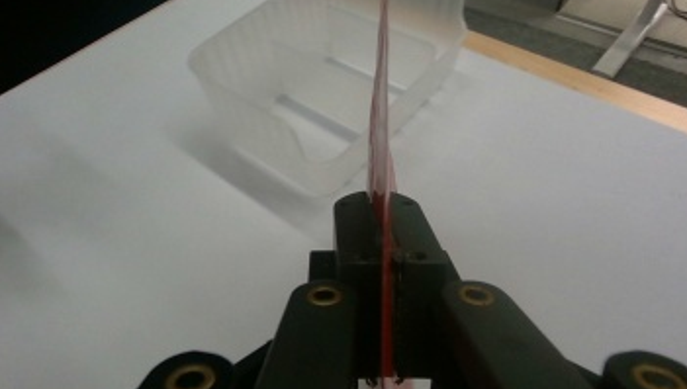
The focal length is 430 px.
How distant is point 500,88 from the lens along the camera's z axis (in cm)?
42.6

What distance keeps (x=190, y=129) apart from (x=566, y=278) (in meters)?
0.352

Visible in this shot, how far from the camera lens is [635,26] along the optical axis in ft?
4.851

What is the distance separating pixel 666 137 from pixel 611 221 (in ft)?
0.380

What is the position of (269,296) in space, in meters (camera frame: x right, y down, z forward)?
(-0.055, 0.075, 0.310)

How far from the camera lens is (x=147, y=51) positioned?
501 millimetres

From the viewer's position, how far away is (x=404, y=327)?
7.9cm

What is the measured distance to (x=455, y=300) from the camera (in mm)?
72

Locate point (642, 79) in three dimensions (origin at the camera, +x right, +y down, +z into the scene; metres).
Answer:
(0.965, -0.372, 1.387)

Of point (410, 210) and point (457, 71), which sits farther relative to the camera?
point (457, 71)

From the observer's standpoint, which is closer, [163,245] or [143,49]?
[163,245]

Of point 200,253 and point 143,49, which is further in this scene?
point 143,49

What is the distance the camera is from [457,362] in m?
0.067

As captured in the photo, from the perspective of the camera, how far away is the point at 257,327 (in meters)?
0.297

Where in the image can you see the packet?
(380, 114)

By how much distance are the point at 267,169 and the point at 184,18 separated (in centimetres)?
28.8

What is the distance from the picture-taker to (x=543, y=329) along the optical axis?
0.284 meters

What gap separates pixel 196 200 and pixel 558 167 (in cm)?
31.2
